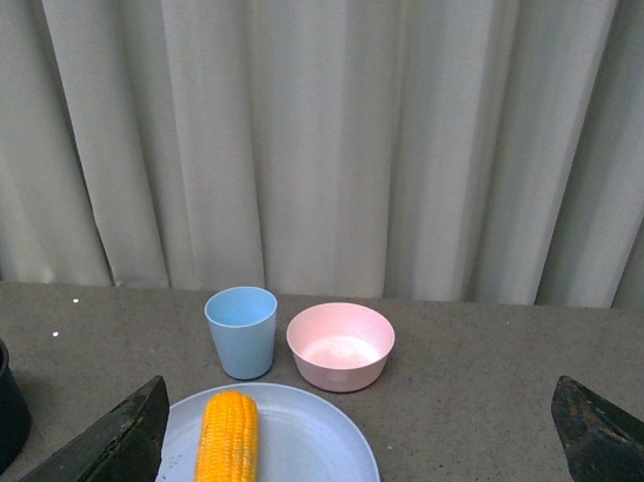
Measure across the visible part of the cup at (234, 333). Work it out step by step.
Physical span ≈ 6.7 cm
Edges: (211, 333), (274, 333)
Span in the image = 274 - 211 = 63 px
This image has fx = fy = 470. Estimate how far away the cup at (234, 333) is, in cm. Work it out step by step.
Depth = focal length · physical span / span in the image = 470 · 6.7 / 63 = 50.0 cm
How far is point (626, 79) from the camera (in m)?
0.520
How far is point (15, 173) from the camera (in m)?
0.600
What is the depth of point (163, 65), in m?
0.544
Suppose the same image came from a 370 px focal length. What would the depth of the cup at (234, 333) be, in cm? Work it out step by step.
Depth = focal length · physical span / span in the image = 370 · 6.7 / 63 = 39.3 cm
